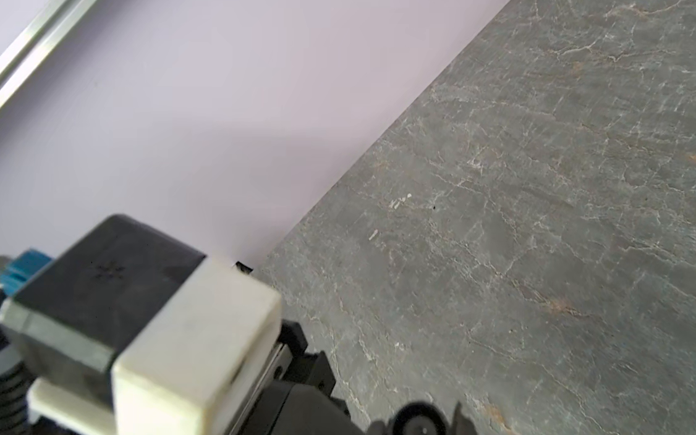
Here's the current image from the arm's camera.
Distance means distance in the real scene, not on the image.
(1) how far away is the spot at <362, 382> from the spot at <670, 234>
Use a full sentence.
Solution: From the spot at <670, 234> to the spot at <362, 382> it is 0.323 m.
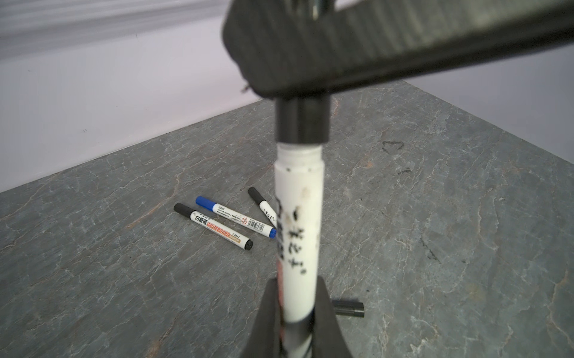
(2) how far away is the spot at <113, 251> from the spot at <126, 100>
Use a full sentence.
Solution: From the spot at <126, 100> to the spot at <113, 251> it is 0.274 m.
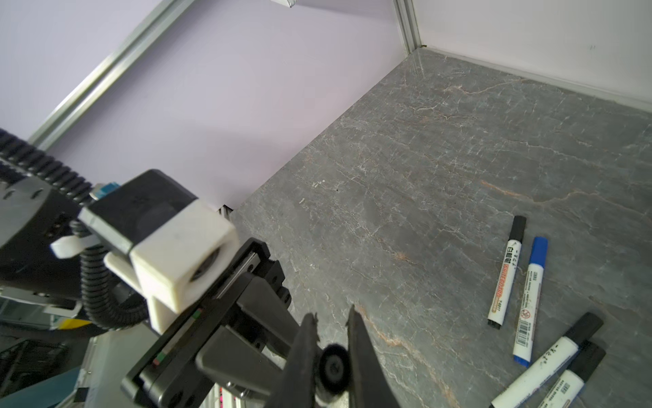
(3) how far away is the spot at <586, 184> from the spot at <414, 220>
Use a full sentence.
Solution: From the spot at <414, 220> to the spot at <586, 184> it is 0.215 m.
